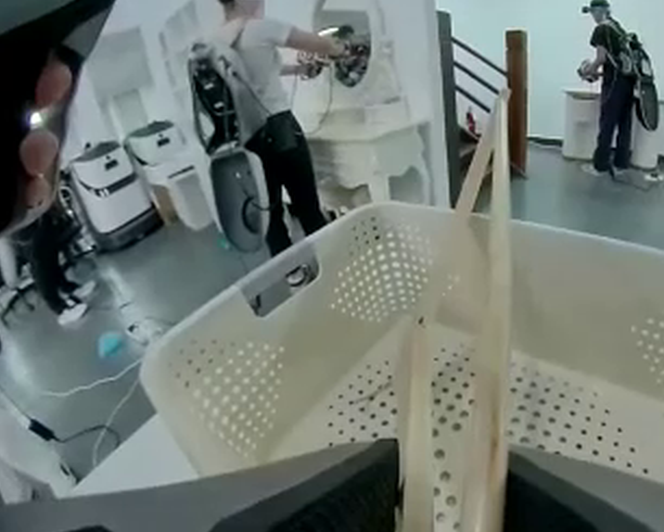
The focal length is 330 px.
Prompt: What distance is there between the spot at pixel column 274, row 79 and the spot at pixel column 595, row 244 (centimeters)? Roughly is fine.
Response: 142 centimeters.

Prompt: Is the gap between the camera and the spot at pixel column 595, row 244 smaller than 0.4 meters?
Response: Yes.

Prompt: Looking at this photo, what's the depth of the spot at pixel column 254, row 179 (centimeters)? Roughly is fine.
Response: 141 centimeters.

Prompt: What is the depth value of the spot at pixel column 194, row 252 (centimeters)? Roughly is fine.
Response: 279 centimeters.

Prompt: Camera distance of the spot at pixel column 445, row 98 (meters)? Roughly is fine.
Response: 1.59 meters.

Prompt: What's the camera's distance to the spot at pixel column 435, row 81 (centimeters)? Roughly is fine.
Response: 149 centimeters.

